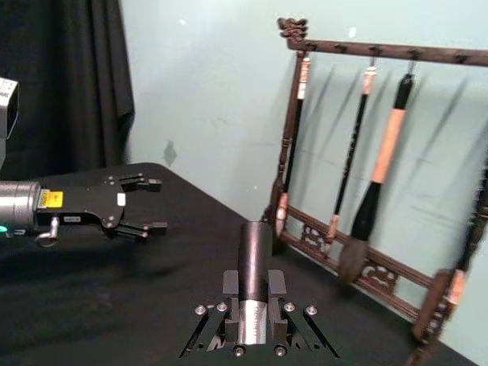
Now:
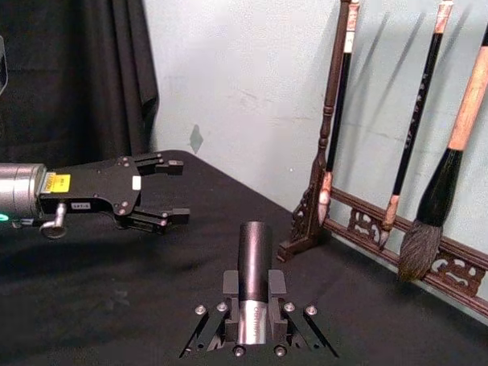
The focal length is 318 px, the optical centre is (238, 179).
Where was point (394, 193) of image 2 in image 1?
[335, 213]
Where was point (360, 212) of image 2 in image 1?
[310, 227]
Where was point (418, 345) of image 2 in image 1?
[351, 335]
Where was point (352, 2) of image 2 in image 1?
[304, 61]
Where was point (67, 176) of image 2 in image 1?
[60, 193]
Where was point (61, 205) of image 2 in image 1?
[55, 218]
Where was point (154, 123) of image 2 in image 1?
[129, 135]
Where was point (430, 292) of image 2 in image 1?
[363, 292]
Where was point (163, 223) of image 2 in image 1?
[145, 234]
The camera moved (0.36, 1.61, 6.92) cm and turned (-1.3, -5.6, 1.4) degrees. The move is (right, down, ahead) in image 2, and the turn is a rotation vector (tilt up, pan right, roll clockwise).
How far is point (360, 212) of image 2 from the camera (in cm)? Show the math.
Same point in image 1: (310, 227)
Lens distortion: small
With the camera's turn undone = (310, 227) rotated by (1.3, 5.6, -1.4) degrees = (344, 219)
Shift in x = 344 - 360 = -16 px
Pixels from centre = 344 - 238 = 106 px
Depth = (focal length · move right - pixels from centre · move ahead) / shift = (318 · 0.36 - 106 · 6.92) / (-16) = (114.48 - 733.52) / (-16) = -619.04 / (-16) = 38.7 cm
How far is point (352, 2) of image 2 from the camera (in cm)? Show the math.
Same point in image 1: (304, 61)
Lens distortion: small
With the camera's turn undone = (304, 61) rotated by (1.3, 5.6, -1.4) degrees = (335, 48)
Shift in y = 48 - 2 = 46 px
Pixels from centre = 48 - 179 = -131 px
Depth = (focal length · move down - pixels from centre · move ahead) / shift = (318 · 1.61 - (-131) · 6.92) / 46 = (511.98 - (-906.52)) / 46 = 1418.5 / 46 = 30.8 cm
